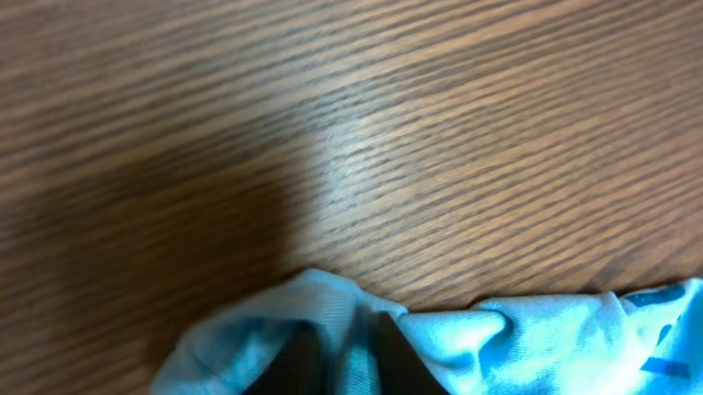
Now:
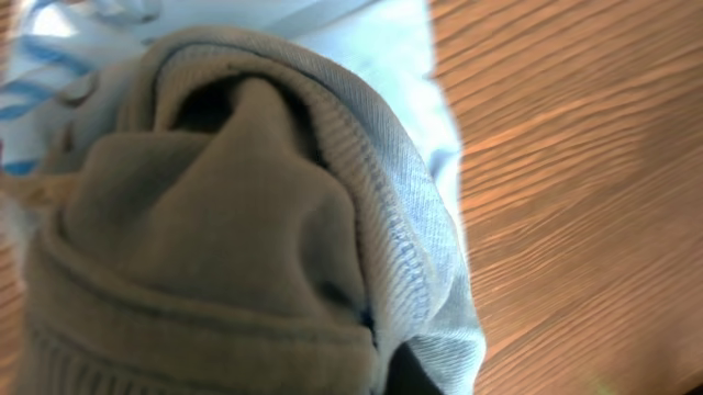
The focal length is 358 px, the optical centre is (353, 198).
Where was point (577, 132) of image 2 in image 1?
out of view
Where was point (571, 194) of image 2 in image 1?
out of view
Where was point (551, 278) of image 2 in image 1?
out of view
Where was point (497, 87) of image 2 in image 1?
out of view
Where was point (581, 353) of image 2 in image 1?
out of view
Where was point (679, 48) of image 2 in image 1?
out of view
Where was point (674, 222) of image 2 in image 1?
out of view
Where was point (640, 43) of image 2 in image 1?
out of view
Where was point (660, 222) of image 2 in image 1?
out of view
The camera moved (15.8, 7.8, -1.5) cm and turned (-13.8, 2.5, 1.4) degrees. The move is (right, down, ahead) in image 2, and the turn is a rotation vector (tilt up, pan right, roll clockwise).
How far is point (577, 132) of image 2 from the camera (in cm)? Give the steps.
Match in image 1: out of view, so can't triangulate
Estimated depth ~ 23.6 cm
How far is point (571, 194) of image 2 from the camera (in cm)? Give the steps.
Match in image 1: out of view, so can't triangulate
Estimated depth ~ 25.2 cm
